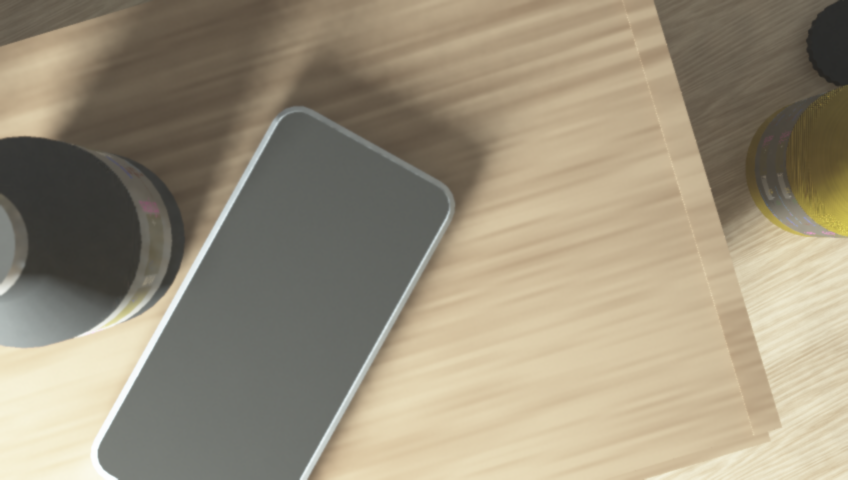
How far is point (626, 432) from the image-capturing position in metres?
0.749

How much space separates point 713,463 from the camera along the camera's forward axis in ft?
4.544

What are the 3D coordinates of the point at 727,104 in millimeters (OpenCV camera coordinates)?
(194, -87, 1383)

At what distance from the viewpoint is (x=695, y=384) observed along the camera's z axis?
748 mm

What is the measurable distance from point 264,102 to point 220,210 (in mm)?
40

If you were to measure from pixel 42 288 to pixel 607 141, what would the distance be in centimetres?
24.4

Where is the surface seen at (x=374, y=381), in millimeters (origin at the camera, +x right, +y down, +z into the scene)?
(-17, 49, 749)

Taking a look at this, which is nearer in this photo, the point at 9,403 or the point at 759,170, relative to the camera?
the point at 9,403

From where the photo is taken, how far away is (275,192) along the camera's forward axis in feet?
2.427

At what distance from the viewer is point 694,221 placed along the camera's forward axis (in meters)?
0.748

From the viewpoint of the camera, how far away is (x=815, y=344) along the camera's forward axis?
4.542 feet

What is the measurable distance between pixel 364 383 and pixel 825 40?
2.293 feet

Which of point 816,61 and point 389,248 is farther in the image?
point 816,61

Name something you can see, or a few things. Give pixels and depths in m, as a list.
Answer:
- phone (278, 311): 0.740 m

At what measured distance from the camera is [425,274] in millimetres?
748

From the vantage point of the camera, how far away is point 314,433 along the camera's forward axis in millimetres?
740

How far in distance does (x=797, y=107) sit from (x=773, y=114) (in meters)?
0.095

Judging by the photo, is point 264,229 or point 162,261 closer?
point 162,261
